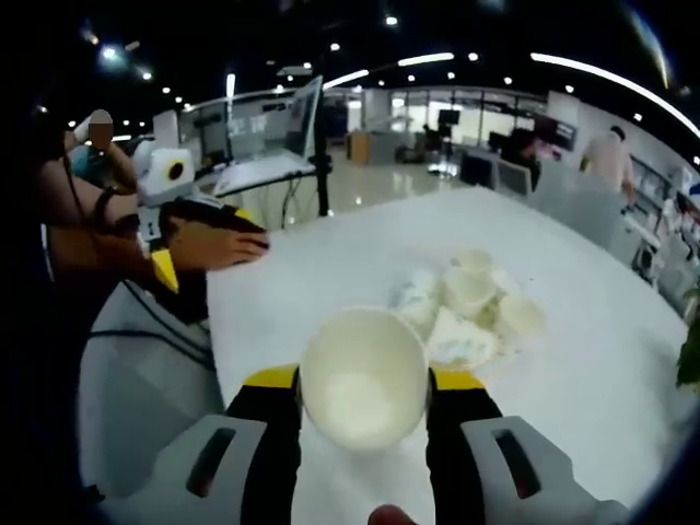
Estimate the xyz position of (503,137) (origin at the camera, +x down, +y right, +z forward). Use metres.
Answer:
(-2.551, 2.836, 3.429)

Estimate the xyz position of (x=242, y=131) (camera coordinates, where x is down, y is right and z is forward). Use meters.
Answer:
(-3.295, -2.898, 4.461)

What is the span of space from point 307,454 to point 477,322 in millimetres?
263

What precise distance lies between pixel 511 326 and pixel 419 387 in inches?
7.63

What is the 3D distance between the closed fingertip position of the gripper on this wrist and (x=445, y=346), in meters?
0.144

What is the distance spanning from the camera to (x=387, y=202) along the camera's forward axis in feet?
2.488

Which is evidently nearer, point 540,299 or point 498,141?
point 540,299

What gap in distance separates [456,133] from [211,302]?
555.0 centimetres

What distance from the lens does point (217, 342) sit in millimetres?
291

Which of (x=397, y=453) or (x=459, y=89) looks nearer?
(x=397, y=453)

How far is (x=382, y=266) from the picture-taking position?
17.95 inches

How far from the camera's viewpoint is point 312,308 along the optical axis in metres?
0.360

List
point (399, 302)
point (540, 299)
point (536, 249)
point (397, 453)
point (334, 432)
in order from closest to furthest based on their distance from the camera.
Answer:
point (334, 432) < point (397, 453) < point (399, 302) < point (540, 299) < point (536, 249)

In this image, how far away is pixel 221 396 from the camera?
0.233 m

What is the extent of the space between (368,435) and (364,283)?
33.3 cm

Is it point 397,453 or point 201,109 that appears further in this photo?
point 201,109

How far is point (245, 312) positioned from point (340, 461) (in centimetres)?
27.2

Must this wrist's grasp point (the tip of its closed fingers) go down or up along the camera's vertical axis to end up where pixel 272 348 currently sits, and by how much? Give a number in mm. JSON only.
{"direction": "down", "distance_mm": 59}

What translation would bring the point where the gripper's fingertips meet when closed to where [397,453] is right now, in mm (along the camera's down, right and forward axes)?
(139, 27, 52)

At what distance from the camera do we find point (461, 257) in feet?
1.097

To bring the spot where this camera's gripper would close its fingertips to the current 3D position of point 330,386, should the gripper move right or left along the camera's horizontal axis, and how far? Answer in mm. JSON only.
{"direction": "left", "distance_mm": 25}

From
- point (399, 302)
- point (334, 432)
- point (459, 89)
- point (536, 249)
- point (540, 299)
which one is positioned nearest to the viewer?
point (334, 432)

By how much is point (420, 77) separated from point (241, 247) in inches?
247.45

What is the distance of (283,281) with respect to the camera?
1.365 ft

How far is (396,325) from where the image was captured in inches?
4.74

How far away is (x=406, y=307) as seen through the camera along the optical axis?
0.960 ft

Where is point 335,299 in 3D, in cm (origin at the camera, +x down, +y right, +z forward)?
(5.5, -4.2, 38.0)
